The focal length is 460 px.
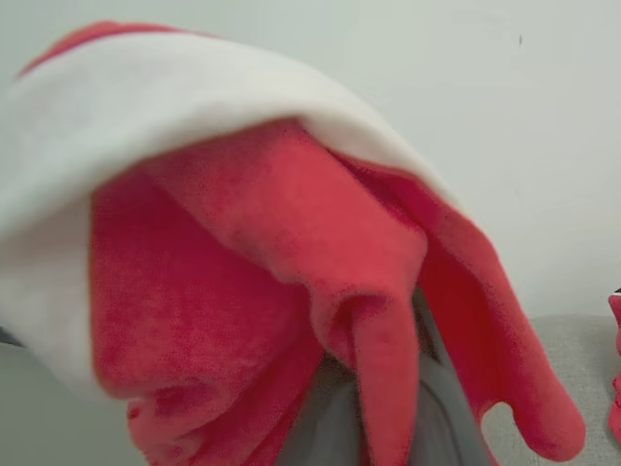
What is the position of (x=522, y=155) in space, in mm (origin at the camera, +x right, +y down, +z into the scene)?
(253, -95, 515)

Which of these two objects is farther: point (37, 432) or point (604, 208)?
point (37, 432)

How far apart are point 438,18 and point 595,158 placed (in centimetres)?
24.3

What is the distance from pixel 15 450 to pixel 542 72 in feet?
2.950

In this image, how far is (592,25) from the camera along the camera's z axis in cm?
44.3

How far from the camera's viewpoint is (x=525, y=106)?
0.495 metres

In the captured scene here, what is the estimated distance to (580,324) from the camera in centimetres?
40.9

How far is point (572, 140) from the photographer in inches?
19.27

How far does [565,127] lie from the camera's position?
48.7cm

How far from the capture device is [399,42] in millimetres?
519

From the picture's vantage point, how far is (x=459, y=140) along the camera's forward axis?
535 millimetres

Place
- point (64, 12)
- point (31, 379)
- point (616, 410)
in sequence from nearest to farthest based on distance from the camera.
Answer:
point (616, 410)
point (64, 12)
point (31, 379)

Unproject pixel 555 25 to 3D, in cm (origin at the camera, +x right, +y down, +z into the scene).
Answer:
(26.0, -22.5, 45.6)

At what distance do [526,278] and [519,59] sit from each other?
0.277 meters

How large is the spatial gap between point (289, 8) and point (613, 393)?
522 mm

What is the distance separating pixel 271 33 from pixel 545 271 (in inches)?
17.99

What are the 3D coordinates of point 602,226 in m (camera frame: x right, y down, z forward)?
(0.363, -0.010, 0.512)

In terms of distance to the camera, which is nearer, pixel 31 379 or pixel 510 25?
pixel 510 25

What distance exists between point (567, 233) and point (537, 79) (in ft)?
0.635

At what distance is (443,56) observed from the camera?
1.664 feet

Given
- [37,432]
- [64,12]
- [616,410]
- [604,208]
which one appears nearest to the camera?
[616,410]

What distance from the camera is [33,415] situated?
0.788 meters

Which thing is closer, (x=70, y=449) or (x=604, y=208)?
(x=604, y=208)
